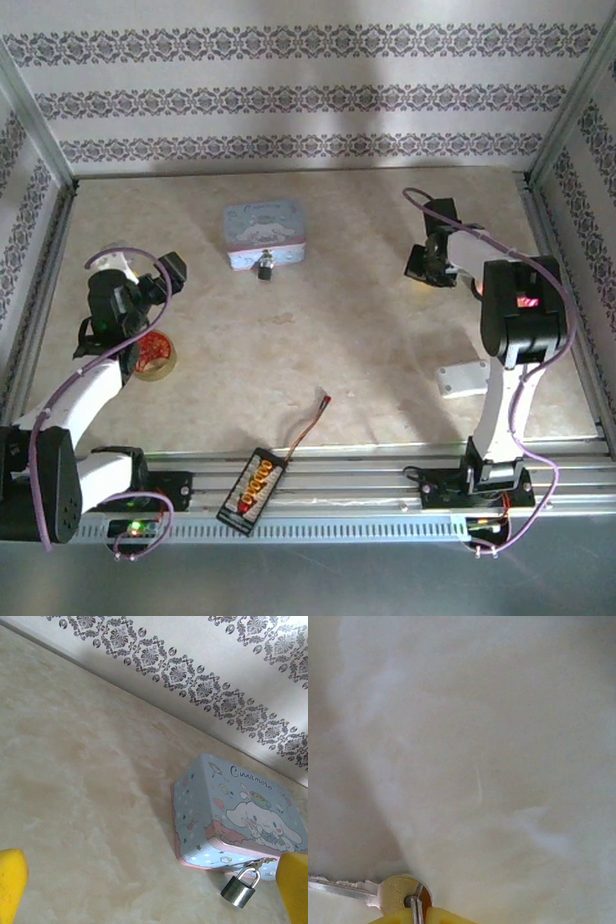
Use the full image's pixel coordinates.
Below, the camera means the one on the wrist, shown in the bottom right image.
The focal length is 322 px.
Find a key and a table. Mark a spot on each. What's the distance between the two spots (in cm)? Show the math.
Key: at (367, 890), depth ≈ 9.7 cm
Table: at (520, 769), depth ≈ 8.7 cm
Difference across the image ≈ 5.6 cm
Depth difference = 9.7 - 8.7 = 1.0 cm
Straight-line distance = √(difference across the image² + depth difference²) = √(5.6² + 1.0²) = 5.7 cm
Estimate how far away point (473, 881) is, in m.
0.093
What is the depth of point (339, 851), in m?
0.097
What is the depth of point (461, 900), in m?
0.094
